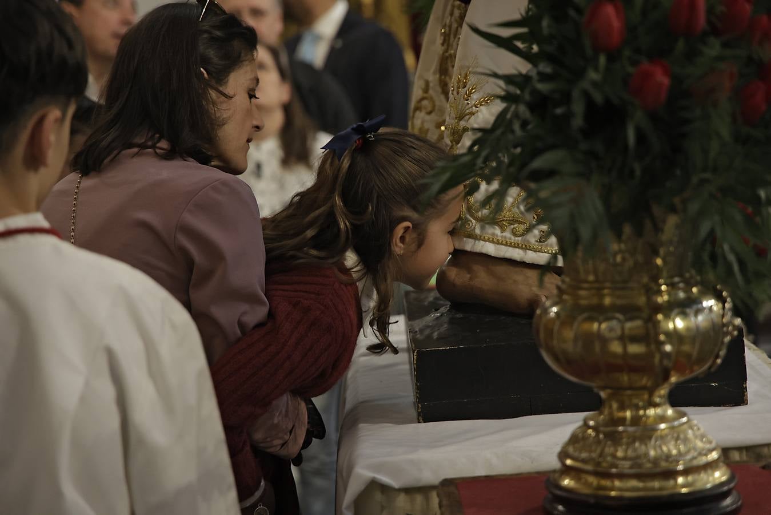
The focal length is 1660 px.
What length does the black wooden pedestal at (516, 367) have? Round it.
I'd say 0.4 m.

